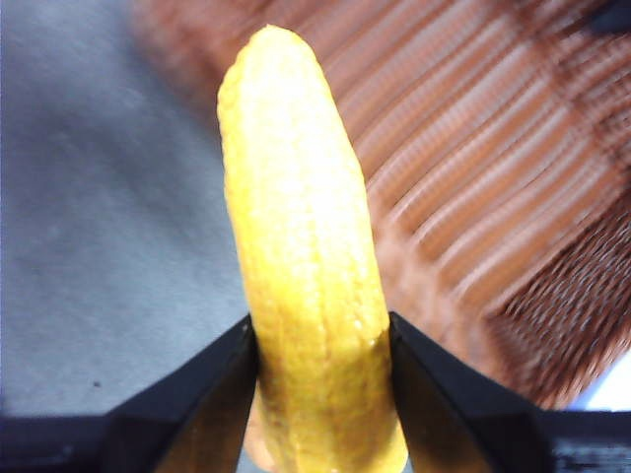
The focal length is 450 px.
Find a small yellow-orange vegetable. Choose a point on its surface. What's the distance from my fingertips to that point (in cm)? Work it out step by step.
Where the fingertips would meet: at (322, 327), depth: about 13.3 cm
Small yellow-orange vegetable: at (301, 286), depth: about 10.3 cm
Ahead = object depth - fingertip depth = 10.3 - 13.3 = -3.0 cm
Right of the fingertips: about -0.5 cm
Down from the fingertips: about -1.5 cm
Total distance = sqrt(ahead^2 + right^2 + down^2) = sqrt((-3.0)^2 + (-0.5)^2 + (-1.5)^2) = 3.4 cm
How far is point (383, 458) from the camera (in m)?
0.113
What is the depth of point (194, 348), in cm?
31.6
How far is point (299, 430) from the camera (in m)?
0.109
